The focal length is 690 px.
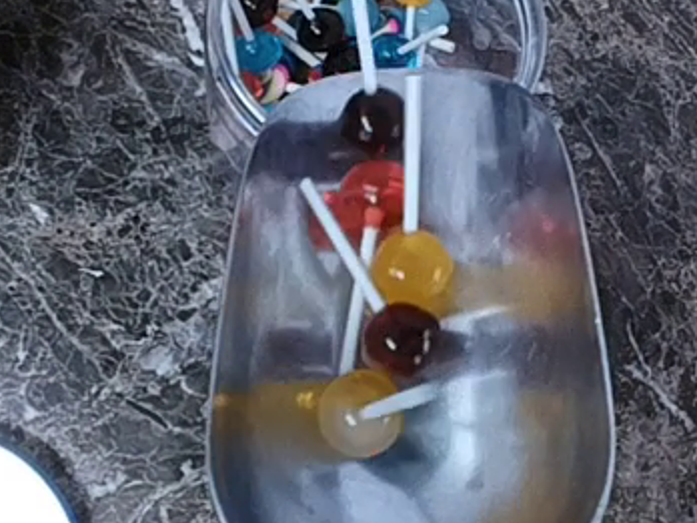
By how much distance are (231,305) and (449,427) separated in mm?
38

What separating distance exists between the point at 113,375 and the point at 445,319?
6.26 inches

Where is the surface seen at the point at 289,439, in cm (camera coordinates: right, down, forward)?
(-0.9, 2.6, 9.9)

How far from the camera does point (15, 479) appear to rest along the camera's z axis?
217 mm

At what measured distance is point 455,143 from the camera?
0.120 meters

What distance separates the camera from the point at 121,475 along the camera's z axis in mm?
228

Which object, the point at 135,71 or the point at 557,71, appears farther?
the point at 557,71

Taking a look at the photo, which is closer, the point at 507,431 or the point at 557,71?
the point at 507,431

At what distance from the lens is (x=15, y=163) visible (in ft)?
0.754

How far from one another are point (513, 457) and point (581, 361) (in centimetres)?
1.8

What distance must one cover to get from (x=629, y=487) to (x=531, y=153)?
20.7 cm

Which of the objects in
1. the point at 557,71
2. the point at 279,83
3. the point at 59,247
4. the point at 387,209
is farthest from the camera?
the point at 557,71

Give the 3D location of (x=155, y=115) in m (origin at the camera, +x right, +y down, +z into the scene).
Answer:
(-0.071, -0.054, 0.241)

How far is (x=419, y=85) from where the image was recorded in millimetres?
123

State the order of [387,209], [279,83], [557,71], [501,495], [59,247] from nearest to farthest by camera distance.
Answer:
[501,495]
[387,209]
[279,83]
[59,247]
[557,71]

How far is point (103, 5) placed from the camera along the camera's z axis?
0.240 m

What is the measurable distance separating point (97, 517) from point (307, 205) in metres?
0.170

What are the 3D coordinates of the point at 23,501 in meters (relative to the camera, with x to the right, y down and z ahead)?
(-0.118, 0.083, 0.217)

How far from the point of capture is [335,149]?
12.2cm

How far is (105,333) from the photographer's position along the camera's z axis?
0.232 meters

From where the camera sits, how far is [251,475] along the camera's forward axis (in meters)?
0.091

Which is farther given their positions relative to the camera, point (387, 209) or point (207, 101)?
point (207, 101)

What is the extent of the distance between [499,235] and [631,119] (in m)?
0.200
